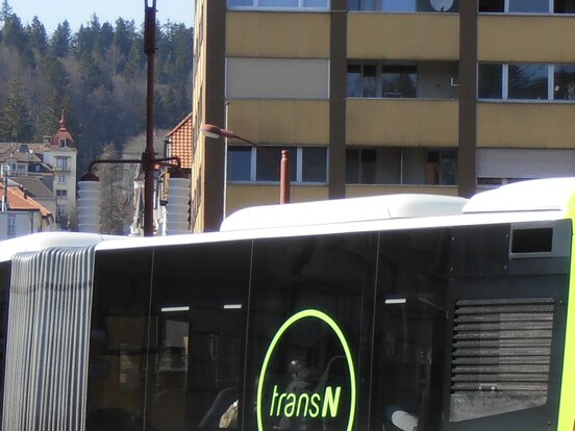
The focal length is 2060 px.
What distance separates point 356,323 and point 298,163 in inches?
1707

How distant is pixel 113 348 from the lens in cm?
1885

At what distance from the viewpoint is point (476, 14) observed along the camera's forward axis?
59.4 m

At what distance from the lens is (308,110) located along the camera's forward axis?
58858 millimetres

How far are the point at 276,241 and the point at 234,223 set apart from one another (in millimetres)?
930

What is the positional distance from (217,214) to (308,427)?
141ft

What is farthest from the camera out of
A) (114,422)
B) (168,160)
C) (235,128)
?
(235,128)

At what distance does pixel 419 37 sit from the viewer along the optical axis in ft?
195

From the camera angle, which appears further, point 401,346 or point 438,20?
point 438,20

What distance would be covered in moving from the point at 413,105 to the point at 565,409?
4585 centimetres

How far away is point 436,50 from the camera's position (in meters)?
59.4

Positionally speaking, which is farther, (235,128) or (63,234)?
(235,128)

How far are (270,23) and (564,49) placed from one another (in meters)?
8.54

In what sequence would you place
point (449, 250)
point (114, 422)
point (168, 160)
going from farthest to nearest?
point (168, 160), point (114, 422), point (449, 250)

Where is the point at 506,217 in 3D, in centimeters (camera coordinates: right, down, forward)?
(155, 1, 1448)

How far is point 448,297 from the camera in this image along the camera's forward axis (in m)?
14.8

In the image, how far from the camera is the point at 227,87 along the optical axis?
58.7 meters

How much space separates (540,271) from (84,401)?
6.37 metres

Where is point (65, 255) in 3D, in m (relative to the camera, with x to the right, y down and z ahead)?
(-2.15, 0.39, 19.97)

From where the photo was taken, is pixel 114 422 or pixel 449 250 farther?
pixel 114 422

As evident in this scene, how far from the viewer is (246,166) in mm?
59338

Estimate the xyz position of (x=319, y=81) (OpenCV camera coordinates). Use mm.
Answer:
(911, -3826, 59031)

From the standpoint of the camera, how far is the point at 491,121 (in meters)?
59.2
